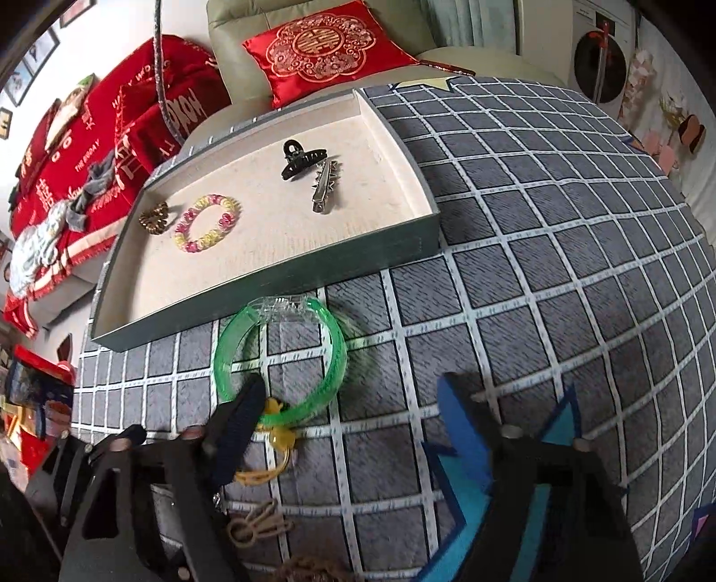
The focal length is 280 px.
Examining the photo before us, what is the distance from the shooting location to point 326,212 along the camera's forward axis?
7.44 inches

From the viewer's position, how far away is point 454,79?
26.4 cm

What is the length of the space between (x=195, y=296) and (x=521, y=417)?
189mm

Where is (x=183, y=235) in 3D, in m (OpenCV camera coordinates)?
(-0.154, -0.065, 0.216)

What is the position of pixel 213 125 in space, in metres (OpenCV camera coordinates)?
(-0.340, -0.447, 0.511)

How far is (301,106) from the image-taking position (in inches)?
9.09

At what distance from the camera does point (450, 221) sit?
0.17 m

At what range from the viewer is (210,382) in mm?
156

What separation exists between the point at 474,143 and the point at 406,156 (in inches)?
3.83

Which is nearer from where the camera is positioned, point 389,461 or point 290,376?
point 389,461

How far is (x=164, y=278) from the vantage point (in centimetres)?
20.8

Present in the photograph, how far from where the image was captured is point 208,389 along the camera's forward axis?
0.15m

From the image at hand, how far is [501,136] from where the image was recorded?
7.68 inches

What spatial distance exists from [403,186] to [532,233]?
96 mm

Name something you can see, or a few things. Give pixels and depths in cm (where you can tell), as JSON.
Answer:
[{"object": "bead bracelet", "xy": [206, 223]}, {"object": "bronze coil tie", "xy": [154, 217]}, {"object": "green bangle", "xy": [281, 358]}, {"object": "tan bunny band", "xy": [259, 528]}, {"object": "grey-green tray", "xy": [286, 273], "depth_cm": 14.4}, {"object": "yellow bead hair tie", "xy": [278, 440]}]

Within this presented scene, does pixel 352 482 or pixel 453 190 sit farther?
pixel 453 190

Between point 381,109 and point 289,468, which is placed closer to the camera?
point 289,468

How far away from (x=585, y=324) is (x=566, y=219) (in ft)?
0.26
